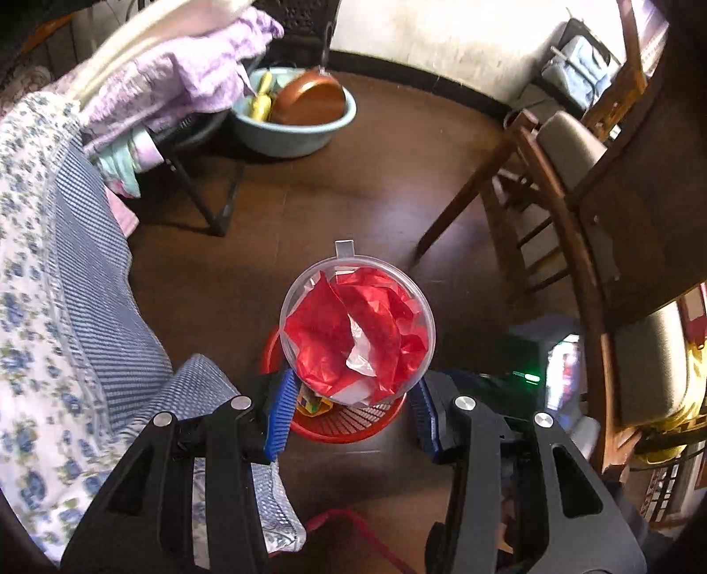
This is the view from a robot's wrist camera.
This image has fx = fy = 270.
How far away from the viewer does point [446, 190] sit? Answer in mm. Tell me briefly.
Along the camera's viewing axis, point [446, 190] is 824 mm out.

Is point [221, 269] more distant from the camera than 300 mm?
yes

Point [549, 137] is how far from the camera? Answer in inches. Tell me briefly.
The z-distance from the camera to point [549, 137] is 11.9 in.

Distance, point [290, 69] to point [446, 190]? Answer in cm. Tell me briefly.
The direct distance between point [290, 69] and point [446, 190] works out to 66.1 cm.

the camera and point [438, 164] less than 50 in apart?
yes

